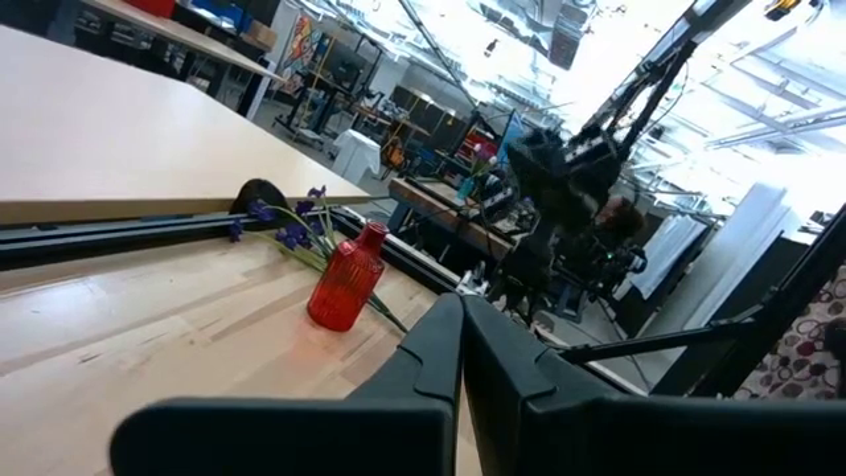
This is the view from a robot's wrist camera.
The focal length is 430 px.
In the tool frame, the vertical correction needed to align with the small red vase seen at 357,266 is 136 mm down.
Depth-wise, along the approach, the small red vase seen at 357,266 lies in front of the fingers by 350 mm.
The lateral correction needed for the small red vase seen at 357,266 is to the left.
